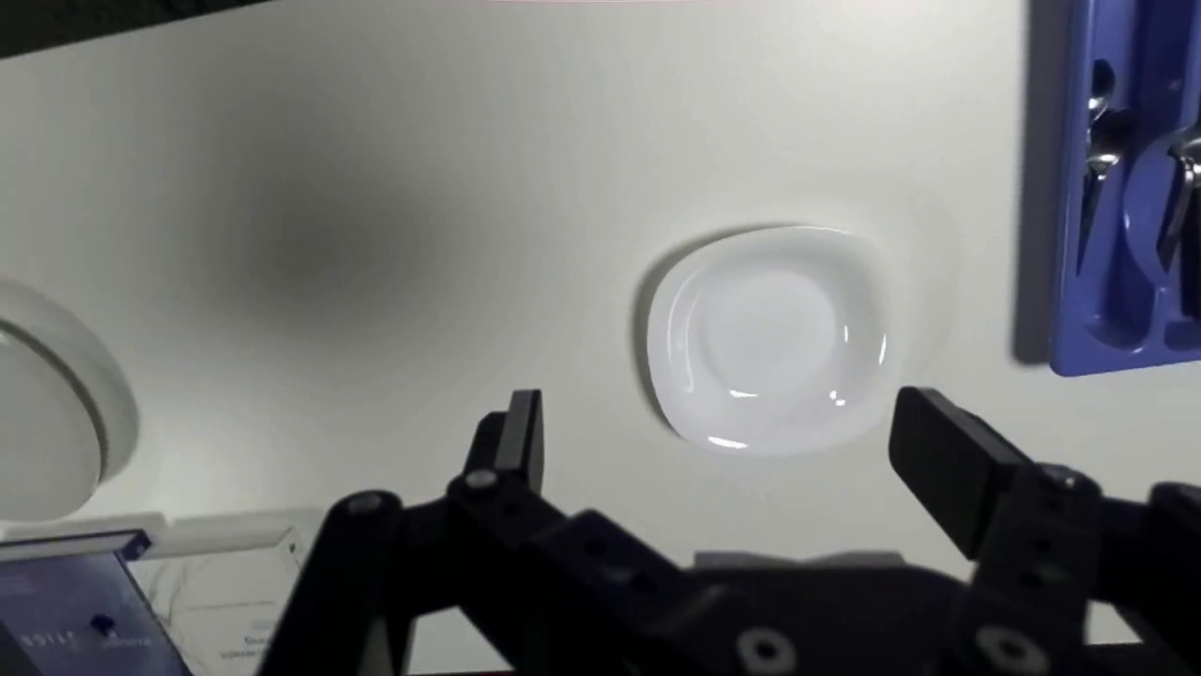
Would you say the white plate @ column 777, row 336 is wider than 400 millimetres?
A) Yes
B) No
B
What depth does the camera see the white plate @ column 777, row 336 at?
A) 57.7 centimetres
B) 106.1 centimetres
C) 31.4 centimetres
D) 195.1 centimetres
A
